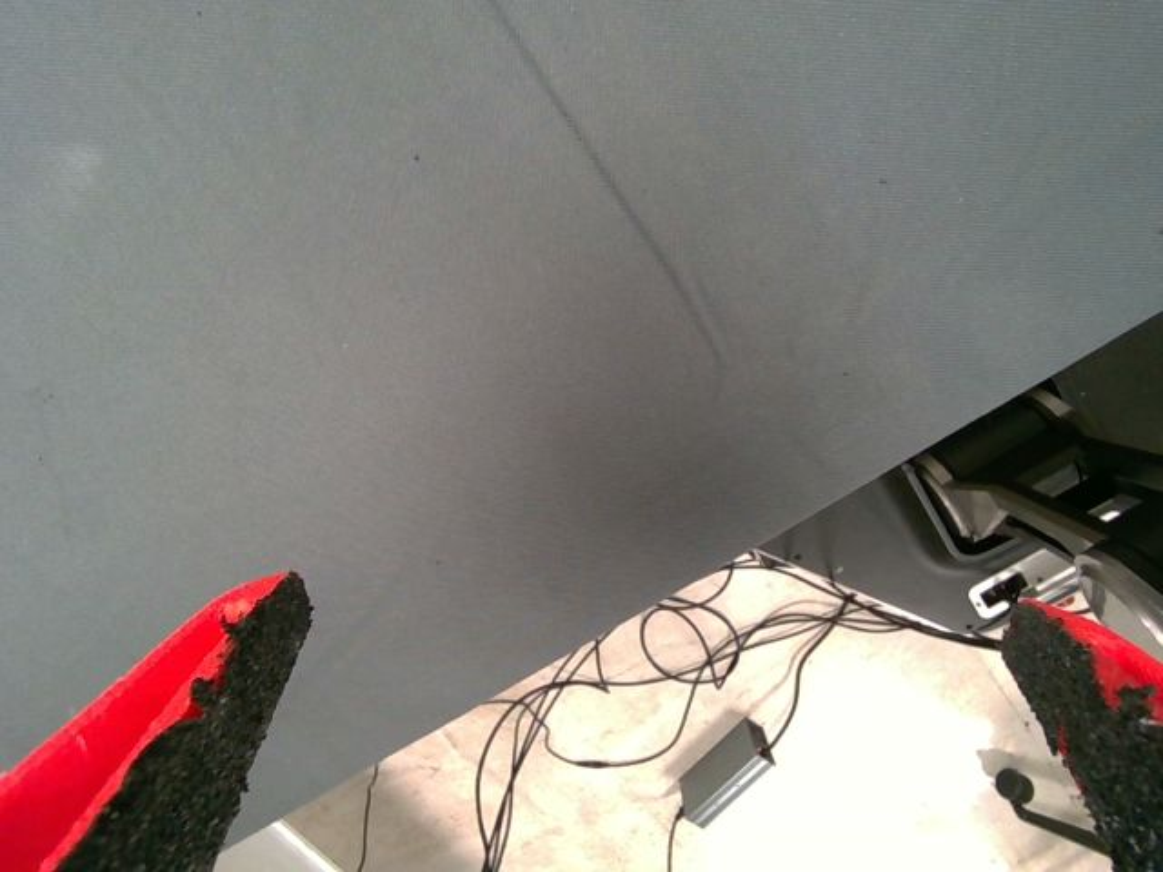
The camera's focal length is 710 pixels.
Please work out how wide the small grey box at (736, 762) is. Measure in meters. A rough figure will do.
Answer:
0.1 metres.
Estimate the distance between the camera and the small grey box at (736, 762).
a. 1.4 metres
b. 0.8 metres
Answer:
a.
